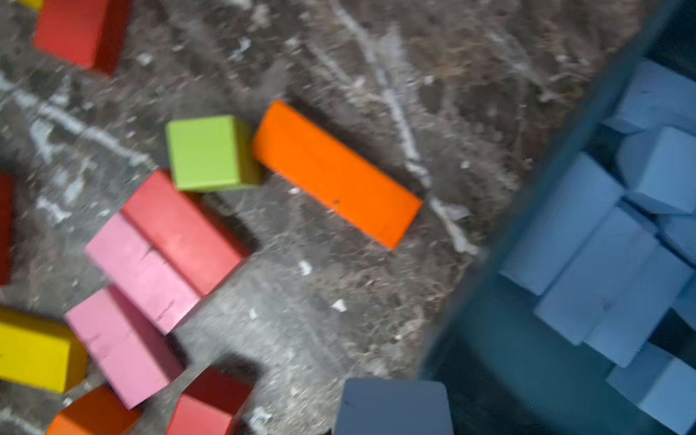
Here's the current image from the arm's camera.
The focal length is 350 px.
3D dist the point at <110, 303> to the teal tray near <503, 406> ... 0.227 m
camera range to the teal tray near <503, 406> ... 0.191 m
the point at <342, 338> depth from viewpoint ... 0.203 m
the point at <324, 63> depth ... 0.197 m
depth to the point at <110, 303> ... 0.201 m
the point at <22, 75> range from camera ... 0.216 m
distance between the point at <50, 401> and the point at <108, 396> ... 0.041 m
